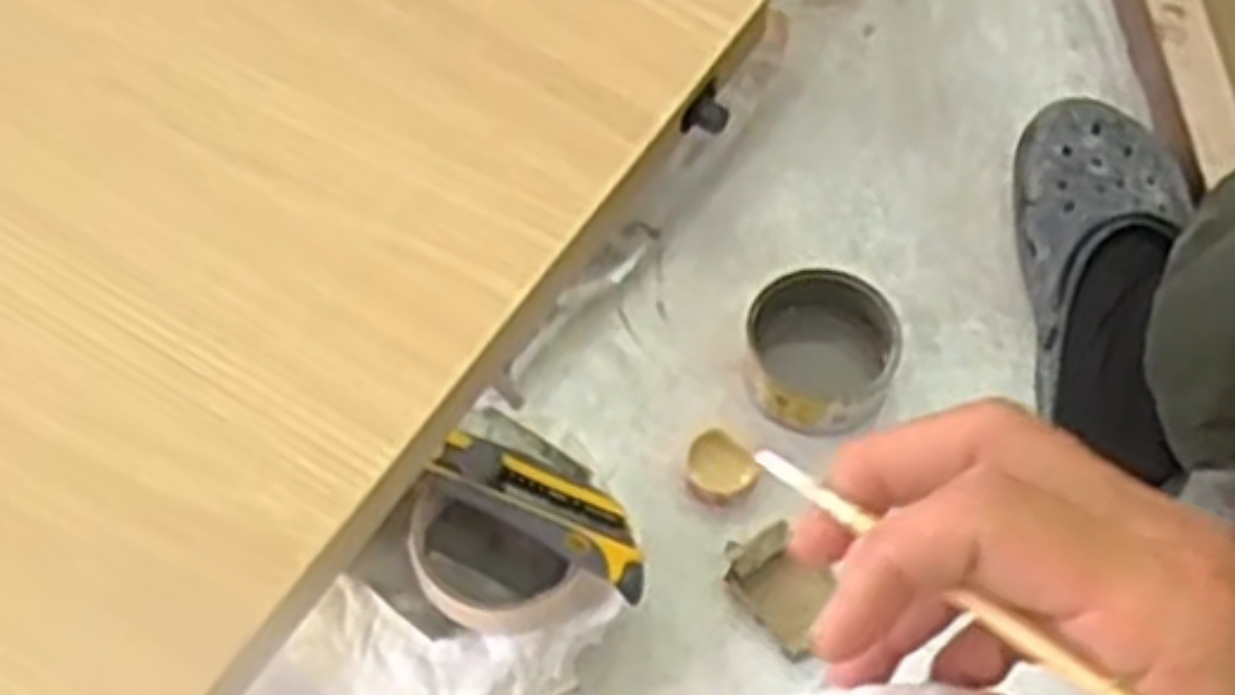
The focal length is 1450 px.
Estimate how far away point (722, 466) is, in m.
0.787
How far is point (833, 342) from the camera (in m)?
0.785
